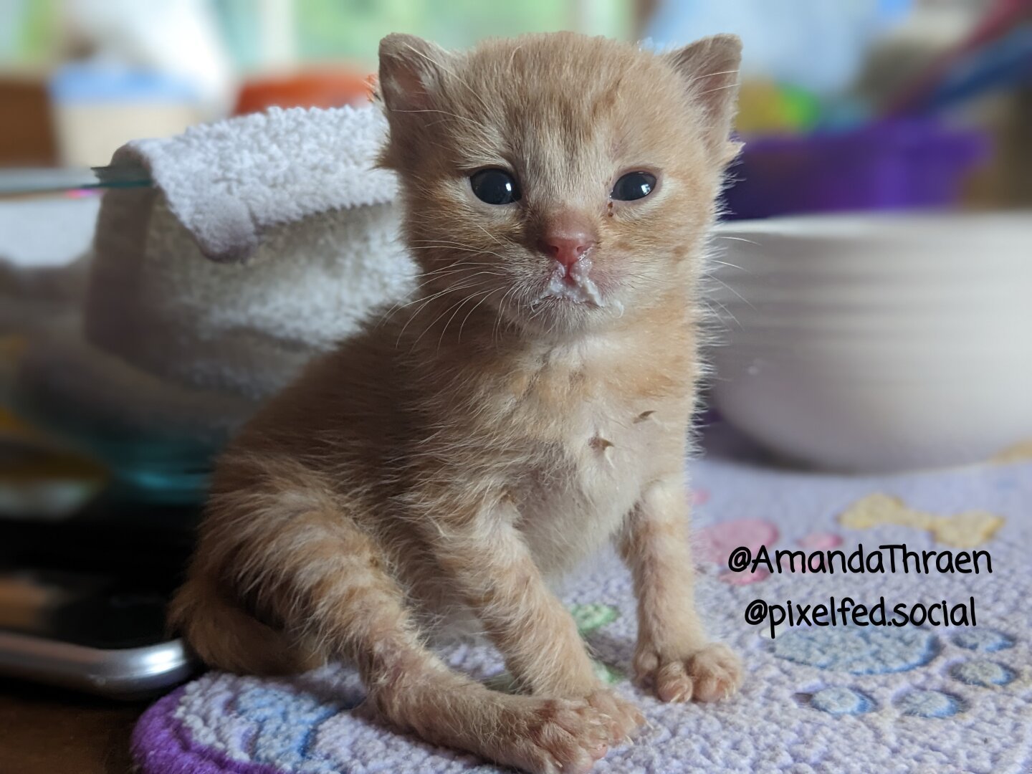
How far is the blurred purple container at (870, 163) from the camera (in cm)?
35.3
